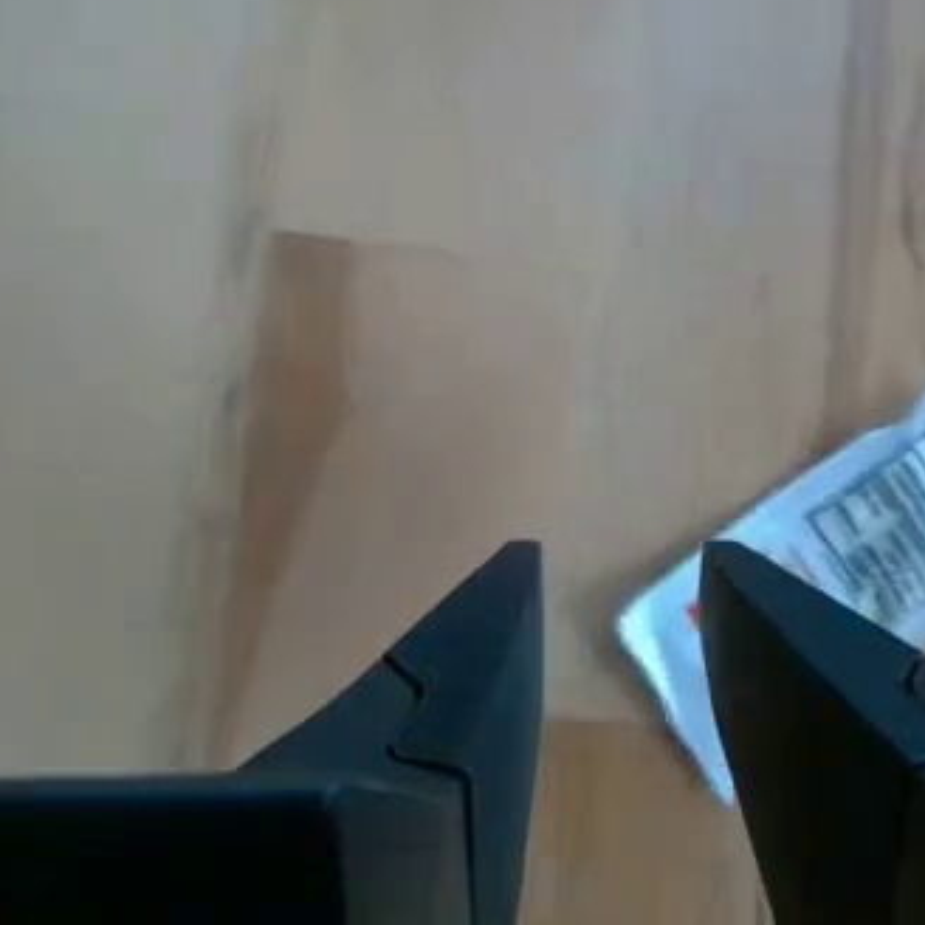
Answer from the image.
What's the camera depth reading for the white packet?
That's 0.135 m.

From the wrist camera, does the white packet show up left or right of the gripper?
Going by the photo, right.

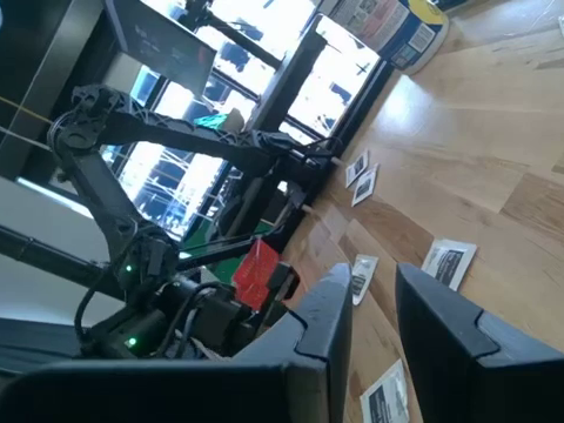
What's the camera depth reading for the white packet located at (385,395)?
That's 0.308 m.

From the wrist camera, does the white packet located at (385,395) show up left or right of the gripper?
Going by the photo, right.

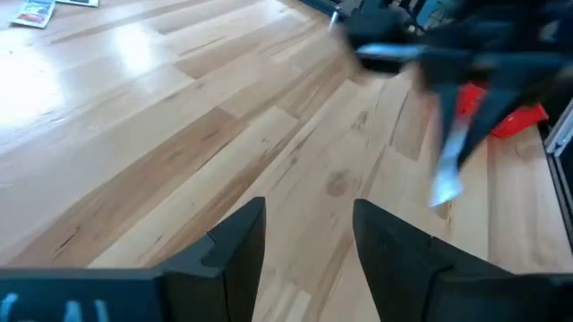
What's the camera depth reading for the white packet located at (32,16)?
That's 0.328 m.

From the wrist camera, does the white packet located at (32,16) show up left or right of the gripper?
Going by the photo, left.

